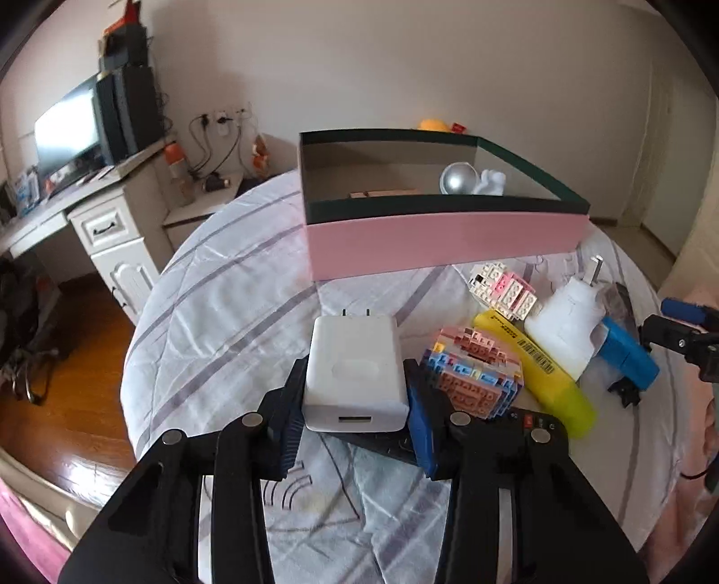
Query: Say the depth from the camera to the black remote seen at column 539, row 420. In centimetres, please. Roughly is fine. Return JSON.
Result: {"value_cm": 11}
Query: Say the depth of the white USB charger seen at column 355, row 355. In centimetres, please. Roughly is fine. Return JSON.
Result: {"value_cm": 11}
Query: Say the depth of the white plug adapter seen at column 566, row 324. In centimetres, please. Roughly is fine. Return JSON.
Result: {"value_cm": 12}
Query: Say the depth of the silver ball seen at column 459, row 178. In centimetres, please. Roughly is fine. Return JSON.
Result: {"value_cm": 25}
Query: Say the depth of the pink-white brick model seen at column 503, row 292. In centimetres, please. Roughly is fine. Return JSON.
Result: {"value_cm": 14}
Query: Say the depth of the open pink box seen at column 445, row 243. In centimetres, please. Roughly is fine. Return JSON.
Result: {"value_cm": 19}
